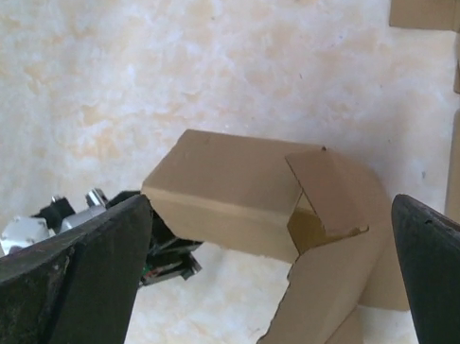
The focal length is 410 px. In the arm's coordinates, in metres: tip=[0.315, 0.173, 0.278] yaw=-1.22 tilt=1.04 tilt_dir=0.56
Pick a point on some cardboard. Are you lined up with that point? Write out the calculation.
Cardboard: pixel (272, 198)
Where the gripper would land if lowered vertically: (306, 201)
Gap right in the image ≈ -0.019 m
Gap up in the image ≈ 0.001 m
Image right, in the arm's axes = (cos(yaw), sin(yaw)) = (cos(-1.22), sin(-1.22)) = (0.344, -0.939)
Image up, in the arm's axes = (-sin(yaw), cos(yaw)) = (0.939, 0.344)
Move = gap right · image right + gap up · image up = -0.019 · (0.344, -0.939) + 0.001 · (0.939, 0.344) = (-0.006, 0.018) m
New position = tip + move = (0.315, 0.173) + (-0.006, 0.018) = (0.309, 0.191) m
Distance to move = √((-0.006)² + 0.018²) = 0.019 m
Lined up (within 0.02 m)? 0.019 < 0.02, so yes
